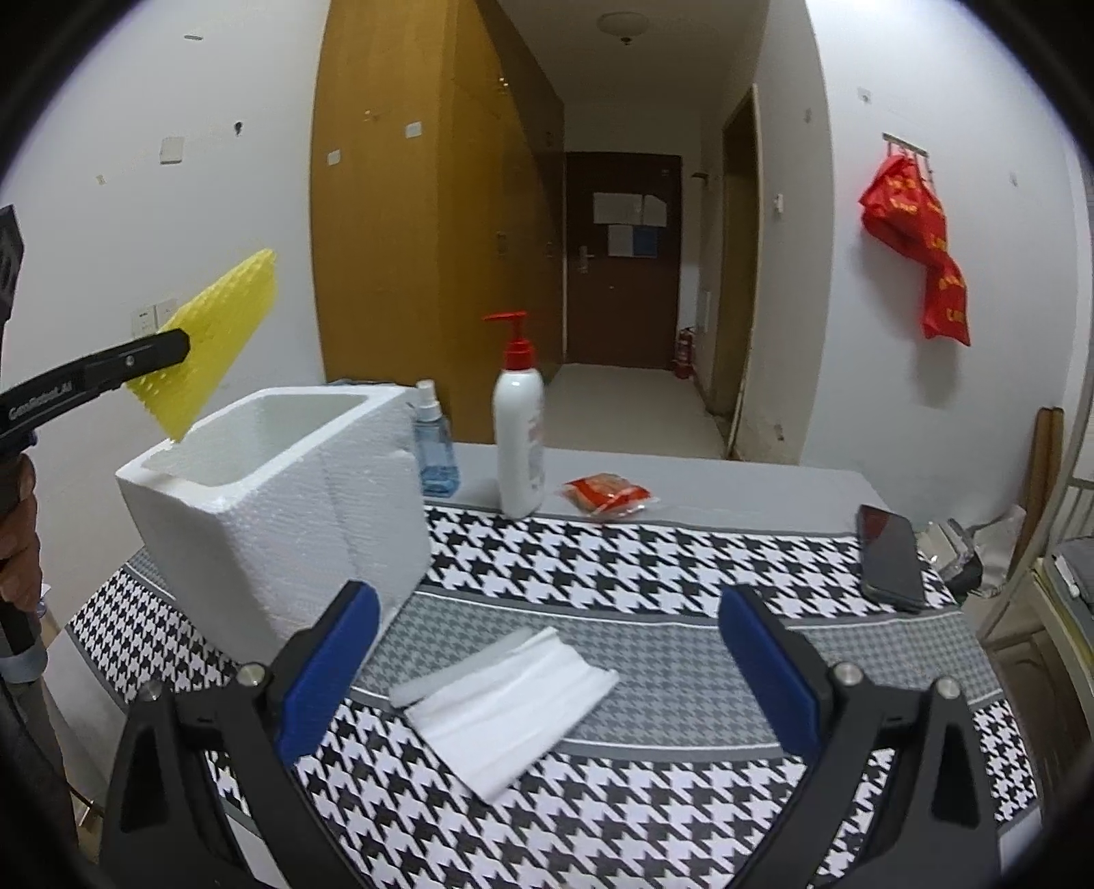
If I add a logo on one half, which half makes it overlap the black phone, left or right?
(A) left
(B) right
B

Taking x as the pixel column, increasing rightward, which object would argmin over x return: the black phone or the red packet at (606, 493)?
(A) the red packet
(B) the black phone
A

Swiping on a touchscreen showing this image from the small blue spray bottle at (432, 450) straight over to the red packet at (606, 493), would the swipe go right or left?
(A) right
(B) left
A

